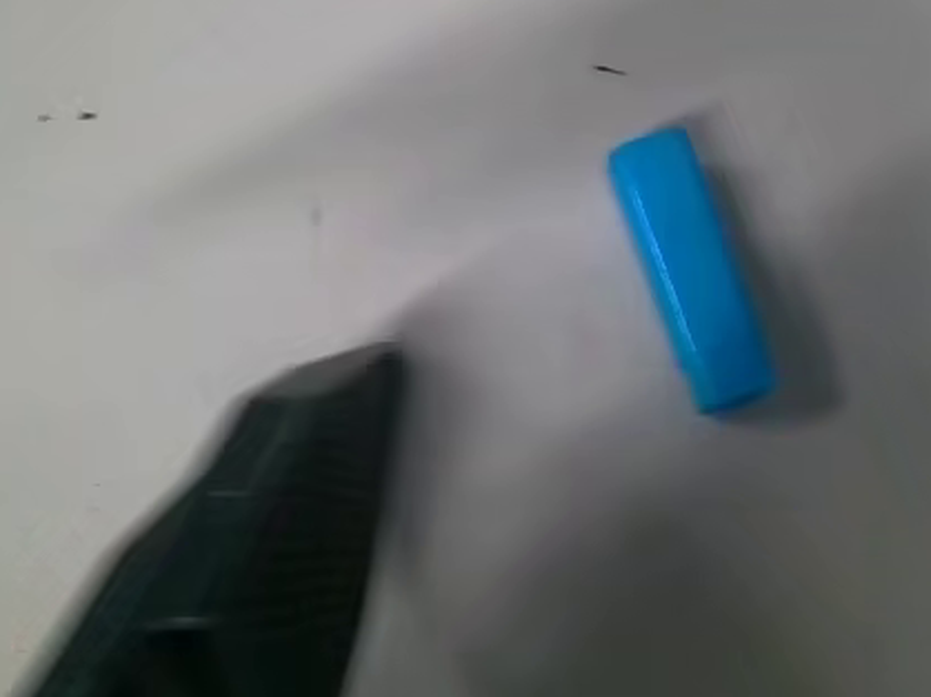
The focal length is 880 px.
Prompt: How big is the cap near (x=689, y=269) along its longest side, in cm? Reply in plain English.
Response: I'd say 3.4 centimetres.

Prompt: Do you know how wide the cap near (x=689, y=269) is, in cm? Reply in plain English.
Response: Roughly 1.0 centimetres.

